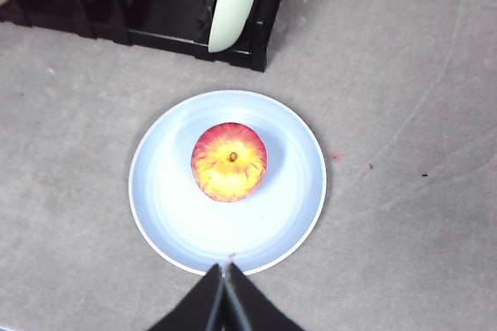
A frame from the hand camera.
the apple @ (x=229, y=155) camera range - 355 mm
width (the apple @ (x=229, y=155)) - 72 mm
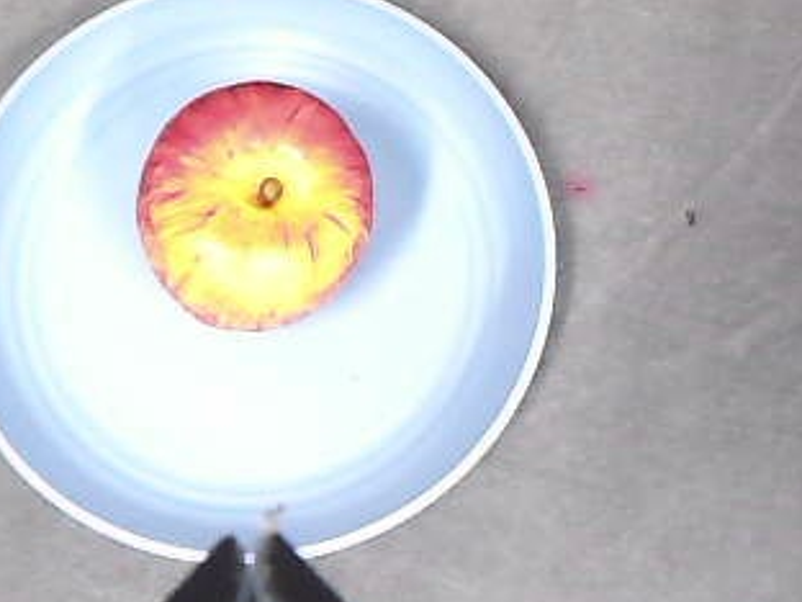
the apple camera range - 336 mm
